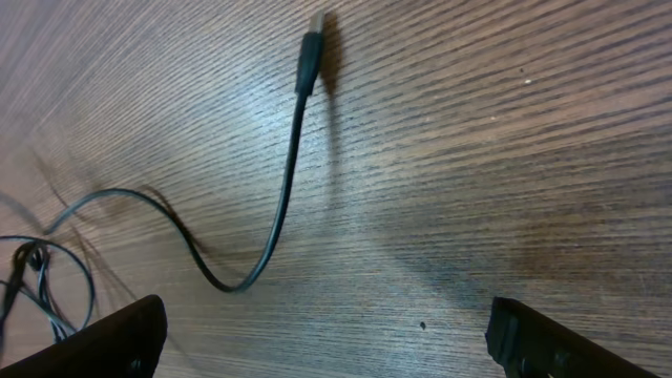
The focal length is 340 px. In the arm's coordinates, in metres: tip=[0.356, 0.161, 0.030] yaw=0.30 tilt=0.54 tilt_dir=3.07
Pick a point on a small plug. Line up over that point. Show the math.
Small plug: at (311, 47)
Going straight down, the gripper lands at: (386, 256)
Gap right in the picture ≈ -0.029 m
Gap up in the picture ≈ 0.076 m
Picture right, in the arm's axes = (cos(yaw), sin(yaw)) = (cos(0.30), sin(0.30)) = (0.955, 0.296)
Picture up, in the arm's axes = (-sin(yaw), cos(yaw)) = (-0.296, 0.955)
Move = gap right × picture right + gap up × picture up = -0.029 × (0.955, 0.296) + 0.076 × (-0.296, 0.955) = (-0.050, 0.064) m
Goal = tip + move = (0.356, 0.161) + (-0.050, 0.064) = (0.306, 0.225) m
Length of the move = √((-0.050)² + 0.064²) = 0.081 m
Lined up to begin with (within 0.02 m)? 0.081 ≥ 0.02, so no
